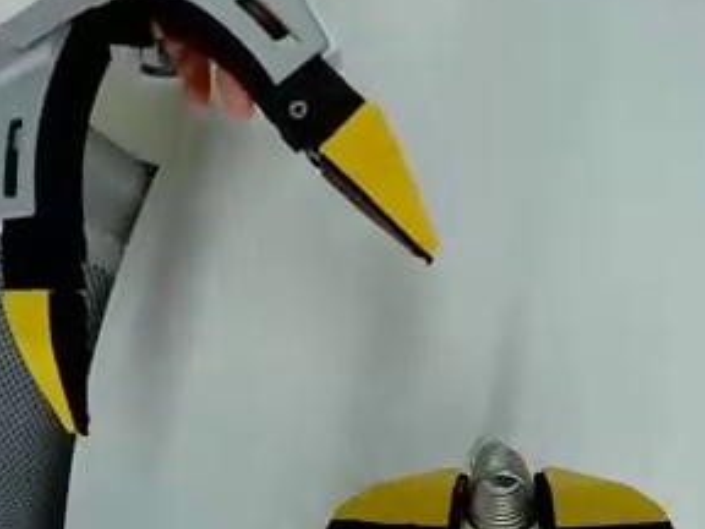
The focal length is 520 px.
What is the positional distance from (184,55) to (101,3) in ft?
0.217

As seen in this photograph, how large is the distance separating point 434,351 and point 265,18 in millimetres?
145

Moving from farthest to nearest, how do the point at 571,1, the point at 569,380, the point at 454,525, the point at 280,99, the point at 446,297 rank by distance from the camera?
the point at 571,1 → the point at 446,297 → the point at 569,380 → the point at 280,99 → the point at 454,525

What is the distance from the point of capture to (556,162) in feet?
0.766

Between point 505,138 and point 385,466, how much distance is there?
0.537ft

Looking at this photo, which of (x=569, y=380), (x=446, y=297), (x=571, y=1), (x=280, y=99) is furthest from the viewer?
(x=571, y=1)

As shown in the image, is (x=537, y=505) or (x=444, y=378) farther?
(x=444, y=378)

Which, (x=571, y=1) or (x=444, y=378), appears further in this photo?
(x=571, y=1)

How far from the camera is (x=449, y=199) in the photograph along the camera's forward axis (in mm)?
237

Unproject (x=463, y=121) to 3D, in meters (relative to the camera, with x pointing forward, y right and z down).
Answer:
(0.250, 0.054, -0.073)

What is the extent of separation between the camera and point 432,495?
0.096m

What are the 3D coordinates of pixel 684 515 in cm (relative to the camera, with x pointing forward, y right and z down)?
(16.8, 13.3, 11.0)

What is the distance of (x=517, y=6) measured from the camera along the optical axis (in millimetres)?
274

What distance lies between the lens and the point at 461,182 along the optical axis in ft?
0.783

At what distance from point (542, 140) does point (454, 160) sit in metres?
0.046

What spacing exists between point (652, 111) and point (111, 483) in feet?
1.110

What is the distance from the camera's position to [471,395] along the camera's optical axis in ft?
0.672

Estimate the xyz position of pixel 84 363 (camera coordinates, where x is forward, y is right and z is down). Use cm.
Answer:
(15.5, -9.1, 3.2)

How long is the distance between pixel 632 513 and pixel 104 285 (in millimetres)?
272

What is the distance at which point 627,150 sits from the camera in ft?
0.752

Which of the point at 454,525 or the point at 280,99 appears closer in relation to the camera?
the point at 454,525

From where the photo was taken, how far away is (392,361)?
216 millimetres

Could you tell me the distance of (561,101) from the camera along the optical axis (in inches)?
9.66
